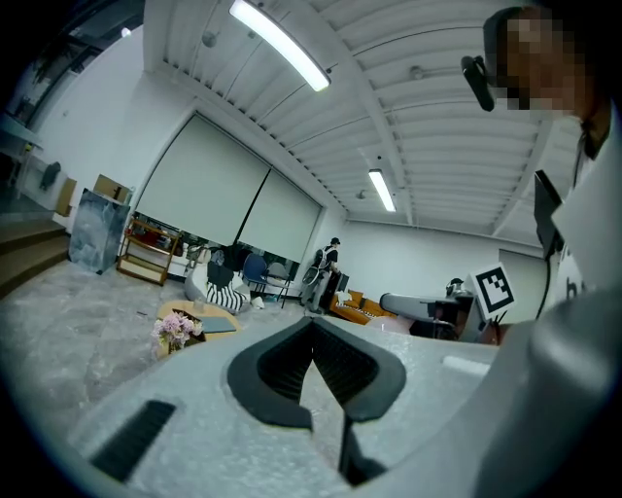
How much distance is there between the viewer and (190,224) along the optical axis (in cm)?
201.0

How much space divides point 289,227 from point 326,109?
2.478m

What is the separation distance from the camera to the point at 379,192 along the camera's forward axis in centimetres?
233.6

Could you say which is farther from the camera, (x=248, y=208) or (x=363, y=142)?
(x=248, y=208)

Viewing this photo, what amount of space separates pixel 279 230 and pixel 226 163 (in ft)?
5.669

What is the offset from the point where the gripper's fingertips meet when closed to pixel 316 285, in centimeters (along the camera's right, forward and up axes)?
(10.6, 338.6, -96.2)

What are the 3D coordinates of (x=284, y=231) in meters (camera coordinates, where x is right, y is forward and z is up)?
(-0.642, 3.379, 0.284)

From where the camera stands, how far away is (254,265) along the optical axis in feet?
8.926

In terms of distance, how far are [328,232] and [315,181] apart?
1.504 meters

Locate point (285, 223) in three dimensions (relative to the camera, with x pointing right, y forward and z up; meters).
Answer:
(-0.616, 3.350, 0.487)

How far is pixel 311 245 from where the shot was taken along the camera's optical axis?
3892 mm

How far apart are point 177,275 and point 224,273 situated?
29.86 inches

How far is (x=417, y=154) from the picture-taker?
1655 millimetres

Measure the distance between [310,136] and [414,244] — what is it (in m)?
3.396

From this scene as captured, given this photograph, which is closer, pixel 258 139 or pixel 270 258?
pixel 258 139

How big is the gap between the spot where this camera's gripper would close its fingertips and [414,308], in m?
0.148

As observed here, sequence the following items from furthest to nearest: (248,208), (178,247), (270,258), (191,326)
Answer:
(270,258), (248,208), (178,247), (191,326)

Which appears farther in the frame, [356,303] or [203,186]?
[356,303]

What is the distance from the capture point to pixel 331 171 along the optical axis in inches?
114.93

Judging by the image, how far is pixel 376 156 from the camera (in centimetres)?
205.1

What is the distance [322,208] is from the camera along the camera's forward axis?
161.28 inches

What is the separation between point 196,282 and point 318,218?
10.601 ft

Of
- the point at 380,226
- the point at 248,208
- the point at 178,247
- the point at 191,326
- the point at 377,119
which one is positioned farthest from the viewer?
the point at 380,226

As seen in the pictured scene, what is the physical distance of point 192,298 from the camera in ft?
4.930

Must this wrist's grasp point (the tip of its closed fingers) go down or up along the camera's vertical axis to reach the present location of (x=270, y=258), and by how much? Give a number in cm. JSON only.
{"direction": "down", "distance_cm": 27.2}

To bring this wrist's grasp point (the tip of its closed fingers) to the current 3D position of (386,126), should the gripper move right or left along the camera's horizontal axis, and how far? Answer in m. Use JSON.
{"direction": "right", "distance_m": 0.903}

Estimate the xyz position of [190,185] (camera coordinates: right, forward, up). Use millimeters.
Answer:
(-1971, 1873, 954)
